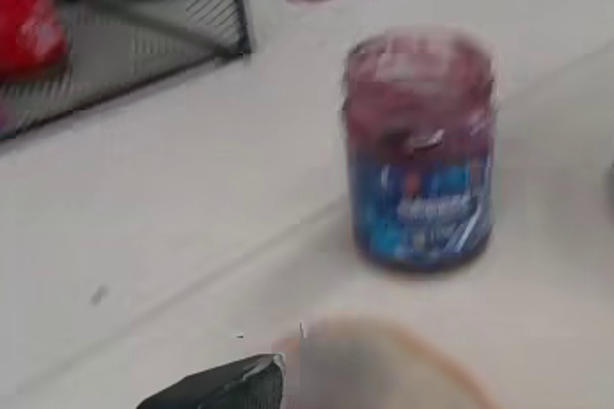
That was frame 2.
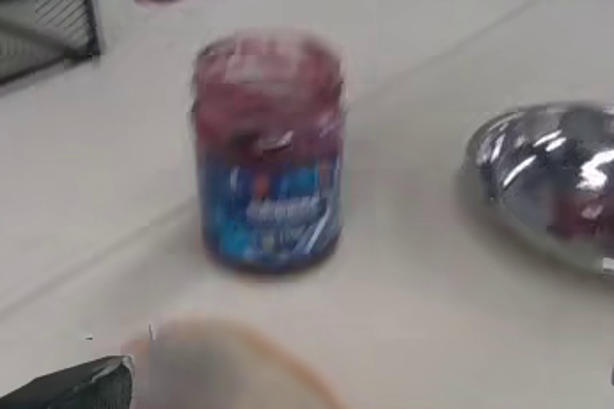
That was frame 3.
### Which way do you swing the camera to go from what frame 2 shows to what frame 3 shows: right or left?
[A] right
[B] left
[A]

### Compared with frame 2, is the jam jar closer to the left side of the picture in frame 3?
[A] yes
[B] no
[A]

